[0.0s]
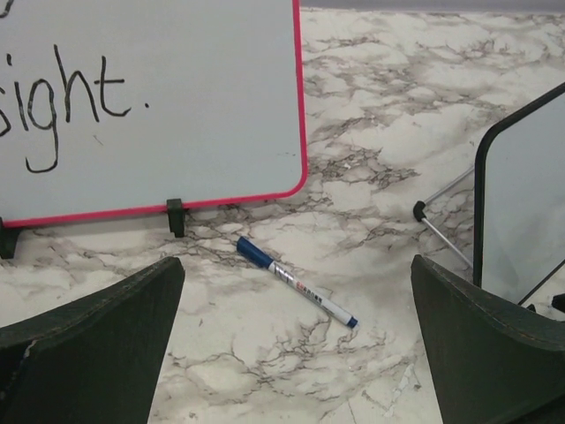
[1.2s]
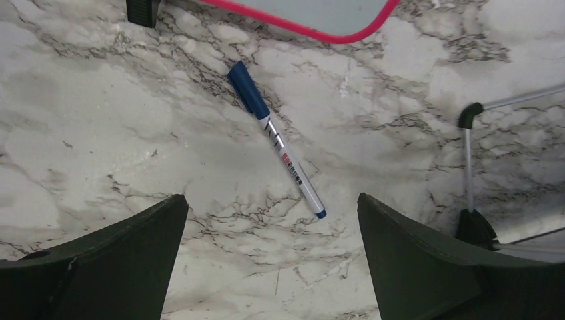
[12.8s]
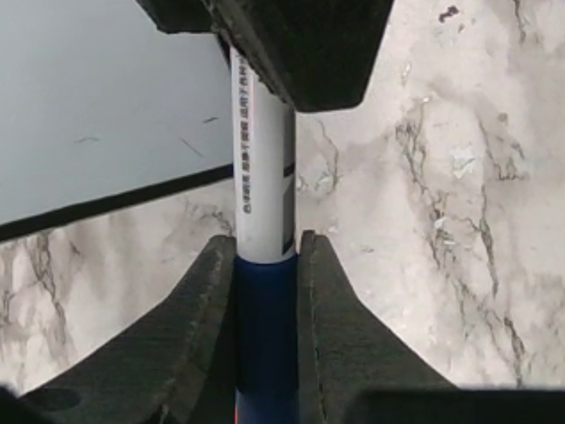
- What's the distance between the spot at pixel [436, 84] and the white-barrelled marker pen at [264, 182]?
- ~240 mm.
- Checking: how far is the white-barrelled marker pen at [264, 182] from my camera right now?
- ~121 mm.
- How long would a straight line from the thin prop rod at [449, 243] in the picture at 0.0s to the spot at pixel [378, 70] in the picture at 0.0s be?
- ~282 mm.
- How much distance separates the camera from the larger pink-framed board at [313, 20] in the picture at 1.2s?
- ~161 mm.
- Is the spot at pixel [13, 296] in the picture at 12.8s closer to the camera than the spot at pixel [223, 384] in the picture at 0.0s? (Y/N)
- N.
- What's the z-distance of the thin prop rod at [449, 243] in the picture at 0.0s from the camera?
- ~408 mm.
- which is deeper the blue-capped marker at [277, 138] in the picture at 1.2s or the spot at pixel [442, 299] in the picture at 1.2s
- The blue-capped marker at [277, 138] in the picture at 1.2s.
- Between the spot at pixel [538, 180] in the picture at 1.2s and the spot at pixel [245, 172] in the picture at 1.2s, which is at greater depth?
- The spot at pixel [538, 180] in the picture at 1.2s.
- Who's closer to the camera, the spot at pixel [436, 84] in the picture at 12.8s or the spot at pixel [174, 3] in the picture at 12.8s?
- The spot at pixel [174, 3] in the picture at 12.8s.
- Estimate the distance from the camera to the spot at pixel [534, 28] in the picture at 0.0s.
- ~652 mm.
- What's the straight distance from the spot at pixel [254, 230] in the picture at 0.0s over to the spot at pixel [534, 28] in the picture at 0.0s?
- ~647 mm.
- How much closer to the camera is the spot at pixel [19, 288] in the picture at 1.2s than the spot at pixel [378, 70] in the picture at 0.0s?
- 494 mm.
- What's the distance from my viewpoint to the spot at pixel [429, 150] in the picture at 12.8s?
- ~346 mm.
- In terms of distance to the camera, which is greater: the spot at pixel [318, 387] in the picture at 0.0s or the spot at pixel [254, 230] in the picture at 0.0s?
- The spot at pixel [254, 230] in the picture at 0.0s.
